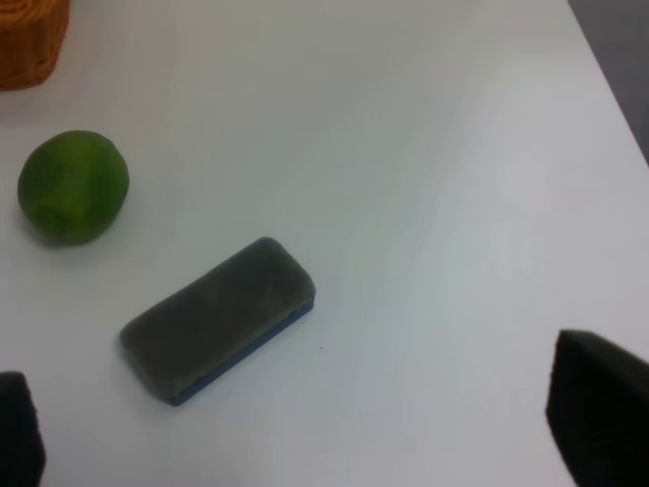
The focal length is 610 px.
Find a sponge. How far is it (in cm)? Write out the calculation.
Pixel: (217, 318)
Endpoints: (138, 376), (295, 261)
Apparent size = √((295 - 138)² + (376 - 261)²) = 195 px
Actual size ≈ 10.4 cm
Distance from the camera = focal length × actual size / apparent size = 610 × 10.4 / 195 = 32.5 cm
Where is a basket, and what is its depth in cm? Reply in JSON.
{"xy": [30, 41], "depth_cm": 41.8}
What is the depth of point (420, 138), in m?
0.437
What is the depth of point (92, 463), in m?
0.298
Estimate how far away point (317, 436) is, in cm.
30.9
